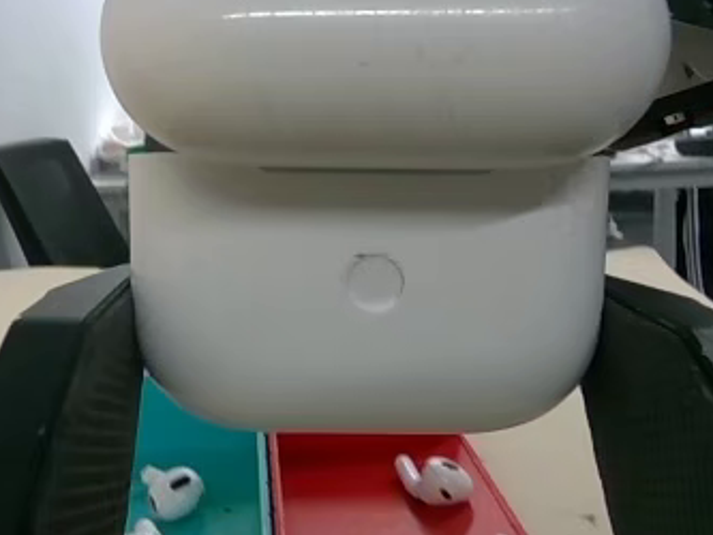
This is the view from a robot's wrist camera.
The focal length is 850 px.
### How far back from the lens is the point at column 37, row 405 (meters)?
0.066 meters

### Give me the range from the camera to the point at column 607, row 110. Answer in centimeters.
7.5 centimeters

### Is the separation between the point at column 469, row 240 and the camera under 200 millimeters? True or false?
true

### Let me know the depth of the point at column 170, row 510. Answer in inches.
11.7 inches

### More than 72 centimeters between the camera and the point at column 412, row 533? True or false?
false

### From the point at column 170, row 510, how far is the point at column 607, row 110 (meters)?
0.260 meters

